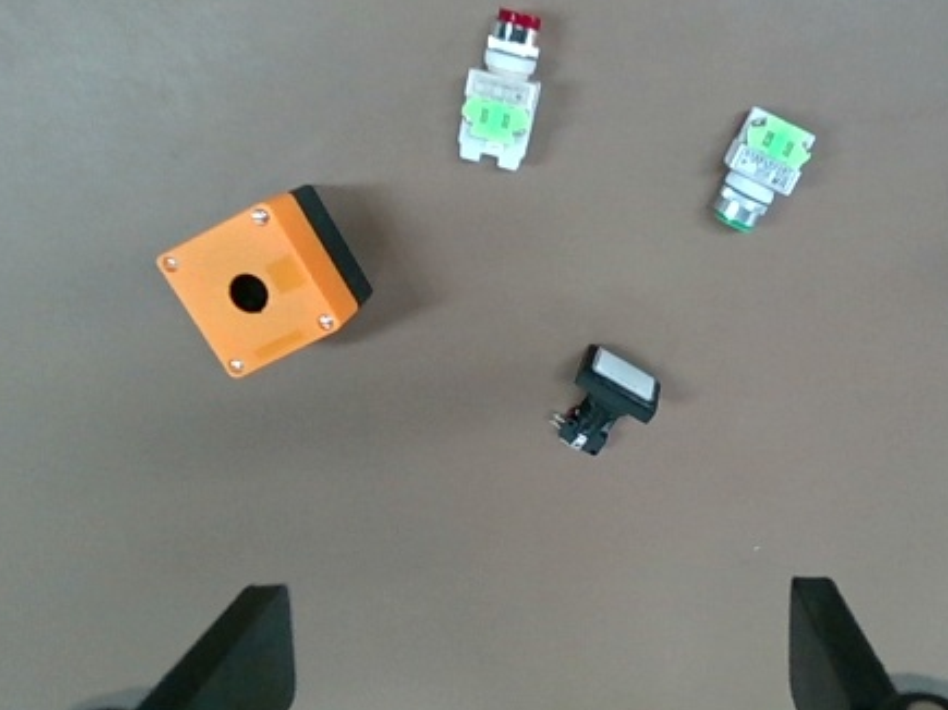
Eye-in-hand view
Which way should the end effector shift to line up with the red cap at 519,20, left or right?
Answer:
Left.
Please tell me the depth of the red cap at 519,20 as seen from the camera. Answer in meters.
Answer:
About 0.444 m.
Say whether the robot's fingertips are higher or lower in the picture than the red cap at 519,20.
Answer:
Lower.
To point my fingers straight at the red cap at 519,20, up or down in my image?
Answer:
Up.
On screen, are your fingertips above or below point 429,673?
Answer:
Above.
